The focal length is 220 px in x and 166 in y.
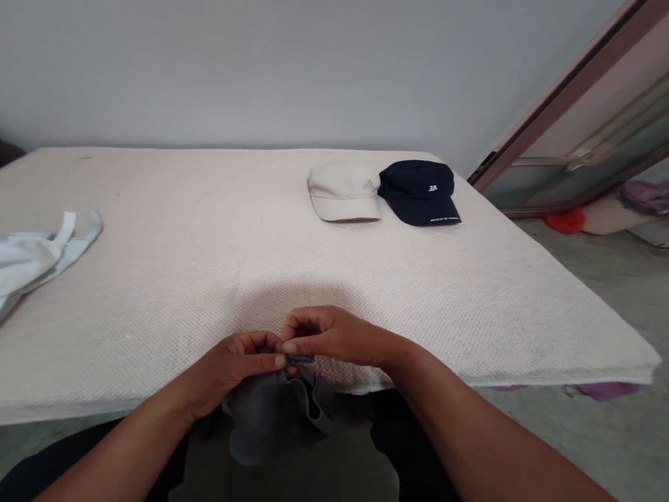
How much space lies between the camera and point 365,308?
0.354 m

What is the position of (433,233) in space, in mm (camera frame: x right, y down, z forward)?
(208, -50, 508)

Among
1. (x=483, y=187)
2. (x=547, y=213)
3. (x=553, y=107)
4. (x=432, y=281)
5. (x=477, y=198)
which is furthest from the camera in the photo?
(x=547, y=213)

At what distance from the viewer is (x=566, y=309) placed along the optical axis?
0.418 metres

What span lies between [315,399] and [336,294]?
176 mm

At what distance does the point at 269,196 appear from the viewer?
51.9 centimetres

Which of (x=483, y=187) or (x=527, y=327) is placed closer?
(x=527, y=327)

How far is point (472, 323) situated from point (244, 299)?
354 mm

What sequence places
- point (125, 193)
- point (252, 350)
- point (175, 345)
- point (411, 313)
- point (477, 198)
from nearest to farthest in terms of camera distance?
point (252, 350)
point (175, 345)
point (411, 313)
point (125, 193)
point (477, 198)

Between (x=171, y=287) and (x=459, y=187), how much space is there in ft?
2.489

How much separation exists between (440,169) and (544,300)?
404 mm

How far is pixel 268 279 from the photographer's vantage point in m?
0.364

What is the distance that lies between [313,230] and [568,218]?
1.489 metres

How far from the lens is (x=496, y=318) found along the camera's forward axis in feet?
1.256

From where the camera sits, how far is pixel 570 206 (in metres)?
1.279

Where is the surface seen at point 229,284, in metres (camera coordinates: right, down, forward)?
(-0.176, 0.074, 0.346)

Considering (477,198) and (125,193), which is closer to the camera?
(125,193)

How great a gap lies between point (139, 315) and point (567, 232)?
5.958 ft

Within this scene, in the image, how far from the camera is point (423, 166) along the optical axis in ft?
1.851

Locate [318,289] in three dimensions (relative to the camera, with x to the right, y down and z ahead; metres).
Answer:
(-0.028, 0.086, 0.365)

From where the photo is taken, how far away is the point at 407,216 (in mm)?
530

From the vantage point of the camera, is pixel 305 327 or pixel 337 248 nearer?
pixel 305 327

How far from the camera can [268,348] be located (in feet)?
0.804
